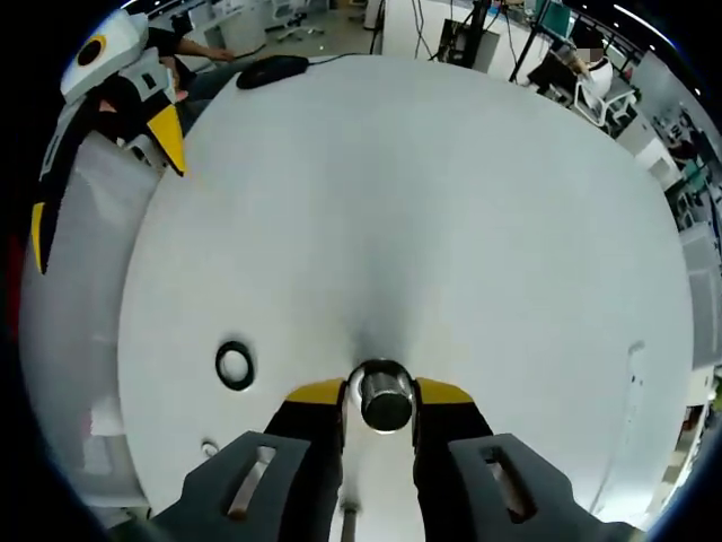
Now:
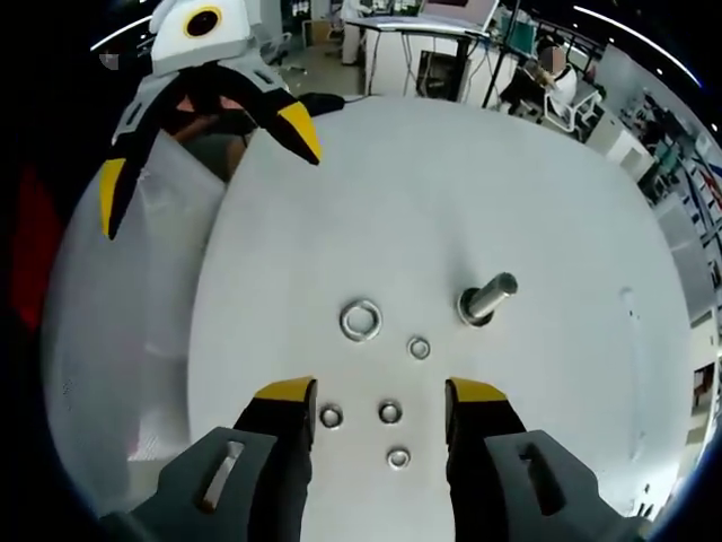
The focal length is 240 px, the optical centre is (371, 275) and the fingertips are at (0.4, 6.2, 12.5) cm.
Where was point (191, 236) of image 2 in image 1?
[124, 231]
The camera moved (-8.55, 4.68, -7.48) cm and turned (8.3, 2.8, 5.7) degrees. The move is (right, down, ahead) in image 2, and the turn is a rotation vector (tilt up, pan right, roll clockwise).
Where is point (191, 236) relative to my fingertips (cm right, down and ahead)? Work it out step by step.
Same point in image 1: (124, 231)
Lens distortion: too large to triangulate
Estimated depth ~ 22.4 cm
Right of the camera ~ -21.5 cm
Down from the camera ~ -4.7 cm
Offset = (right, down, depth) - fingertips = (-21.5, -4.7, 22.4) - (0.4, 6.2, 12.5) = (-21.9, -10.9, 9.9) cm
Between the fingers? no
